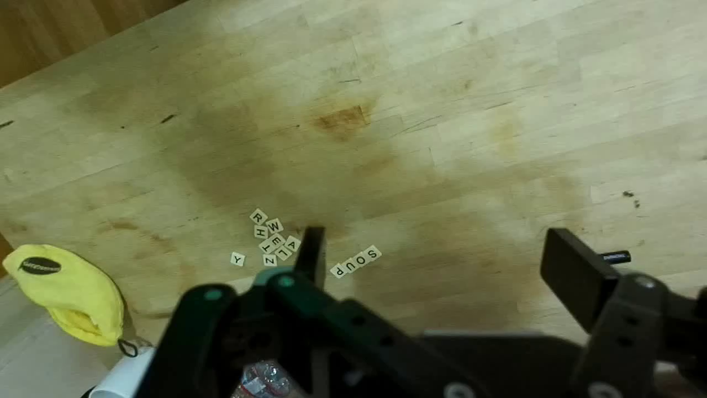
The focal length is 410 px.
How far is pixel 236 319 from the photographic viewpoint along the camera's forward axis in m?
0.107

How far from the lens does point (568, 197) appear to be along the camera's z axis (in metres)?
0.460

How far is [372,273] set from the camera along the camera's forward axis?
552mm

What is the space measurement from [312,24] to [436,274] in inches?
13.33

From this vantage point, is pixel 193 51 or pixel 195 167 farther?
pixel 195 167

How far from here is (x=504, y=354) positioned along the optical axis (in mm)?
89

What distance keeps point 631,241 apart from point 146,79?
60.0cm

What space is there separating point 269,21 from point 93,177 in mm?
339

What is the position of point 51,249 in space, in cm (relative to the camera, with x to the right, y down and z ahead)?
(-46.8, 7.4, 62.2)

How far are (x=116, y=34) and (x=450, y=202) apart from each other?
436mm

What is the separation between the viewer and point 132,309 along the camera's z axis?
66.7 cm

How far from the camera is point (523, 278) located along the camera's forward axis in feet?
1.691

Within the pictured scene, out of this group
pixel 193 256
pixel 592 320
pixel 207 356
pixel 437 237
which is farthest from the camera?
pixel 193 256

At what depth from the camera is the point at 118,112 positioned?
0.508 m

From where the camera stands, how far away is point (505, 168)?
457mm

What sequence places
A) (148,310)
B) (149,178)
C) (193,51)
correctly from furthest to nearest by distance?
(148,310) → (149,178) → (193,51)

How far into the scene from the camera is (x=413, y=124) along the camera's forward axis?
45.2 centimetres

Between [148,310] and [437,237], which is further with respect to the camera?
[148,310]

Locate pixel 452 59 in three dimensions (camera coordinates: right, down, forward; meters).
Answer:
(0.099, -0.145, 0.416)

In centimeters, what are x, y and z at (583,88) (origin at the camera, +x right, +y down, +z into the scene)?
(22.8, -11.3, 40.7)

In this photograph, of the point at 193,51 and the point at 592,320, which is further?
the point at 193,51

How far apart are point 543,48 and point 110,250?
0.640m

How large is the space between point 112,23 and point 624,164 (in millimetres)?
593
